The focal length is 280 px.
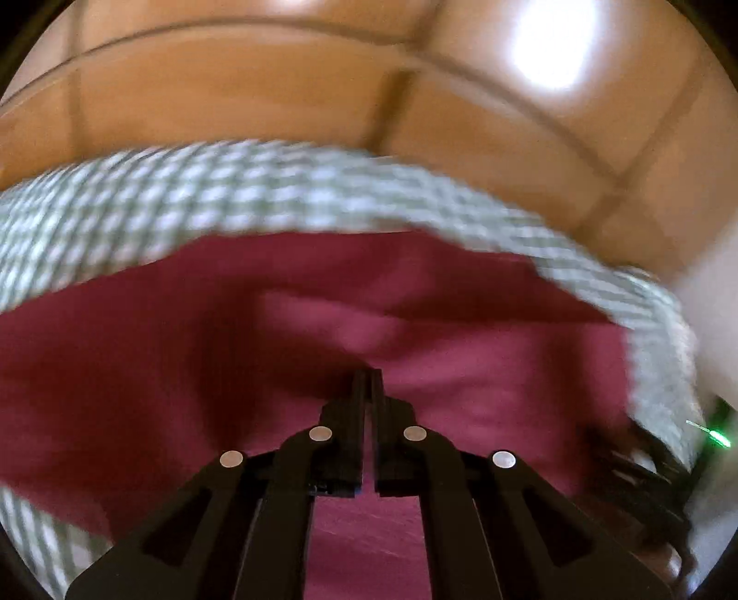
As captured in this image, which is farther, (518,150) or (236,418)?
(518,150)

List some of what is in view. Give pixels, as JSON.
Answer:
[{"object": "bright glare", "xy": [553, 46]}, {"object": "maroon garment", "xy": [461, 323]}]

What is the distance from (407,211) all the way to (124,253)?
0.236 m

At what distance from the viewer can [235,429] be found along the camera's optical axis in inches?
4.61

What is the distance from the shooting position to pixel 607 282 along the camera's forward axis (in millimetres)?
346

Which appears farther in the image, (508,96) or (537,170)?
(537,170)

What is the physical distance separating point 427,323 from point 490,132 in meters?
0.253

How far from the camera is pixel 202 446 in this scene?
11.0cm

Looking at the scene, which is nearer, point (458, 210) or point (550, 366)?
point (550, 366)

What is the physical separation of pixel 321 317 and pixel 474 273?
0.128m

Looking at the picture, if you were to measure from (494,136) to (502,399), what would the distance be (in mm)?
283

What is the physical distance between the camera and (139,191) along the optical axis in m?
0.176

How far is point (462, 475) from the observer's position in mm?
58

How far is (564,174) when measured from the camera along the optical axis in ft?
0.986

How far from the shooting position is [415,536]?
11.3 cm

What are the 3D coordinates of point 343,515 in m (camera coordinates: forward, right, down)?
(0.112, -0.012, 0.098)

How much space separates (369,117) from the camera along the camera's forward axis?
244 millimetres

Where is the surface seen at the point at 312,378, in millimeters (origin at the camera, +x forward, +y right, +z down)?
(133, -26, 32)
